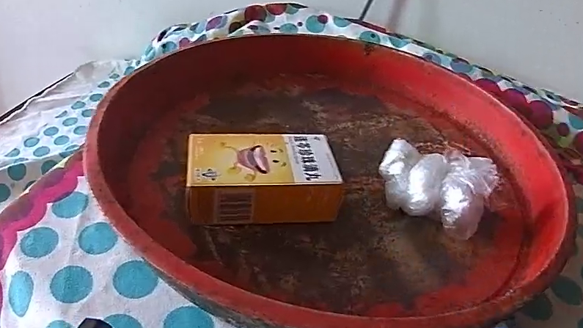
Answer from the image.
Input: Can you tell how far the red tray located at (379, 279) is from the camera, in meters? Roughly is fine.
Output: 0.24 m, roughly.
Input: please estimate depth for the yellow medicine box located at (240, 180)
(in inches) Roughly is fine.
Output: Somewhere near 10 in.
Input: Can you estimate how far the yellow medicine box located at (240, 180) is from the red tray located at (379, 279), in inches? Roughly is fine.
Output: The distance is about 4 in.
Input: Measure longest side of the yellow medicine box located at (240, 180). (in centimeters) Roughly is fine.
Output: Best guess, 9 cm.
